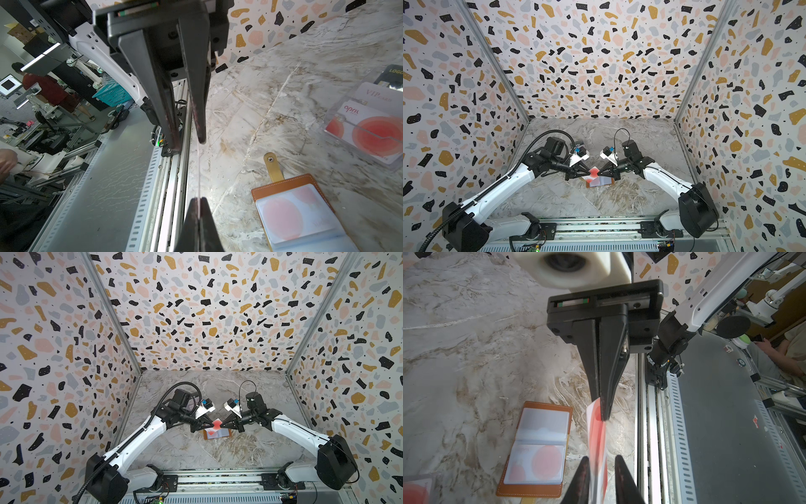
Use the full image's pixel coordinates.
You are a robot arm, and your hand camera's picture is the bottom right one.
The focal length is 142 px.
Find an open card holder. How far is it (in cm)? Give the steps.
Position in the image: (533, 490)
Opposite edges: (511, 448), (565, 455)
Span in pixels = sqrt((565 - 511)^2 + (455 - 448)^2) = 54 px
True span: about 9.8 cm
Depth = focal length * true span / span in pixels = 142 * 9.8 / 54 = 25.8 cm
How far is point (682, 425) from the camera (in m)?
0.394
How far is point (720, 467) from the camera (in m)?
0.367
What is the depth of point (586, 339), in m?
0.119
